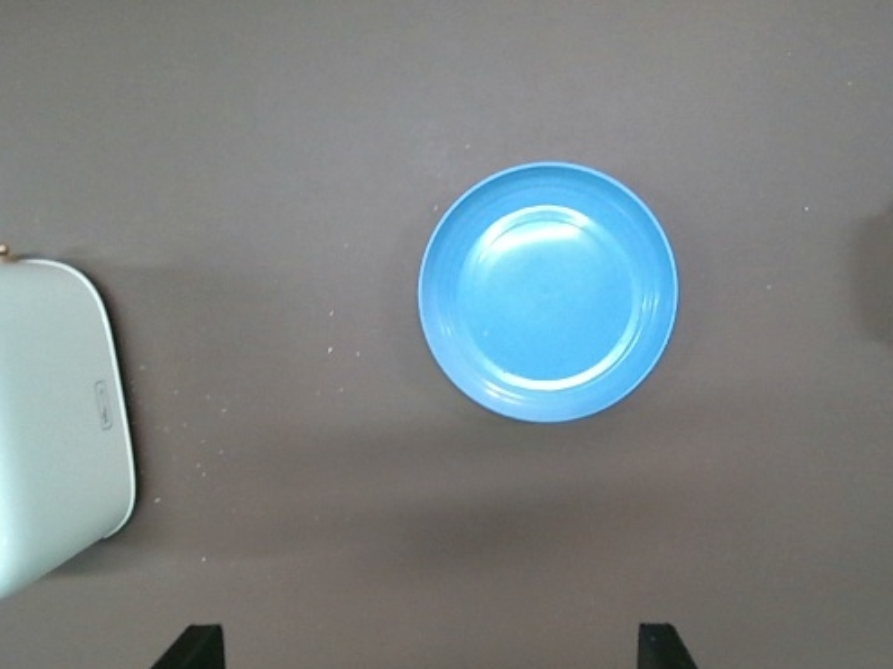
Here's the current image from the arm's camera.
Q: Check whether the plate seen at (547, 294) measures more than 34 centimetres from side to side. (yes/no)
A: no
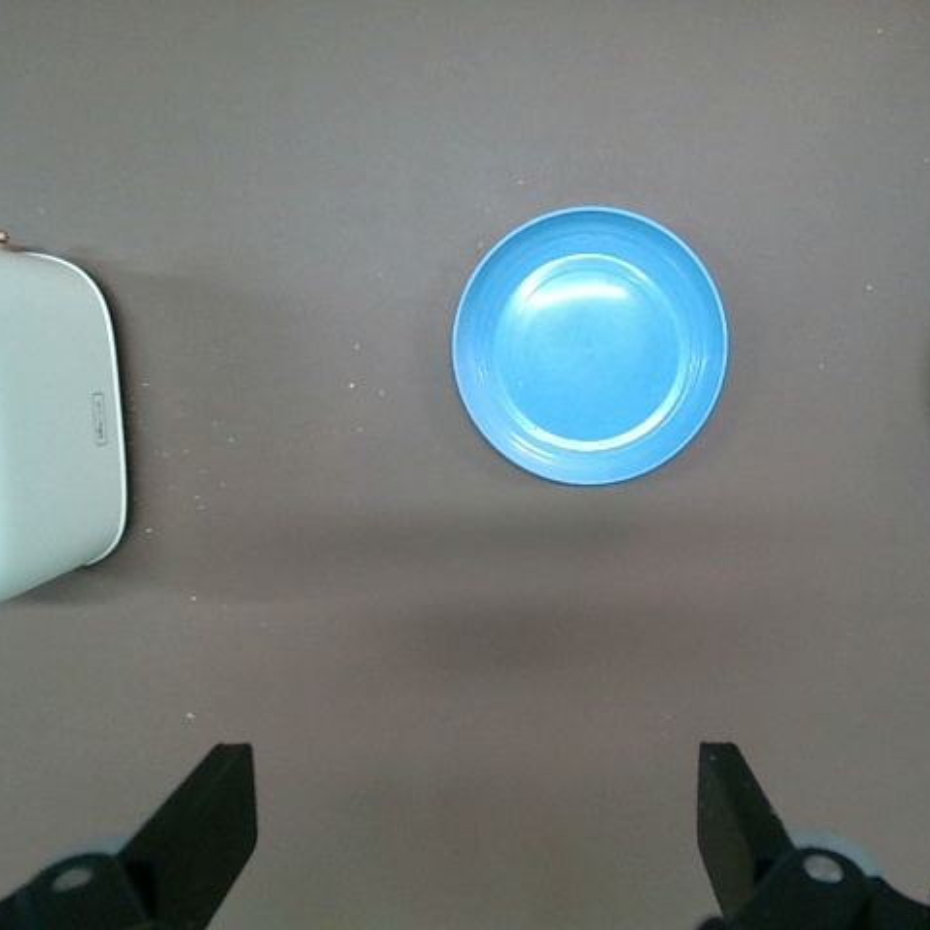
Q: Check whether the blue plate seen at (591, 328) measures more than 50 centimetres from side to side. (yes/no)
A: no
